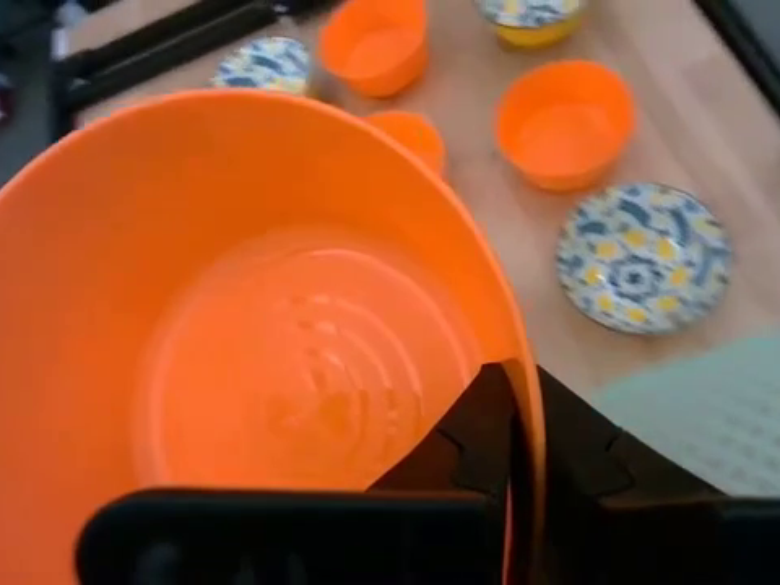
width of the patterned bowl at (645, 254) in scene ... 12.2 centimeters.
